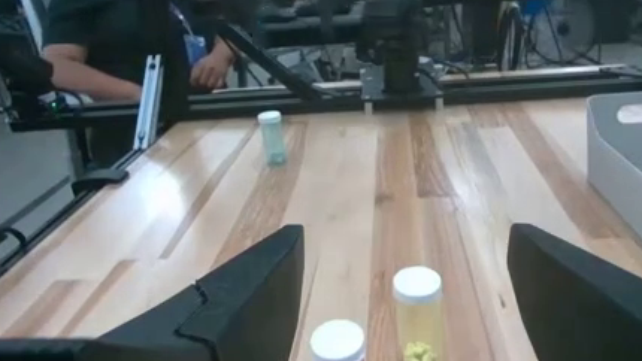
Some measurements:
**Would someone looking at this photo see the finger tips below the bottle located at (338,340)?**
No.

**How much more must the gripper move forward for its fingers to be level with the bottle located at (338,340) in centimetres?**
About 9.3 cm along the axis.

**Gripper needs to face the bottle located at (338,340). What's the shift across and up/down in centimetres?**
2.2 cm left and 11.0 cm down should do it.

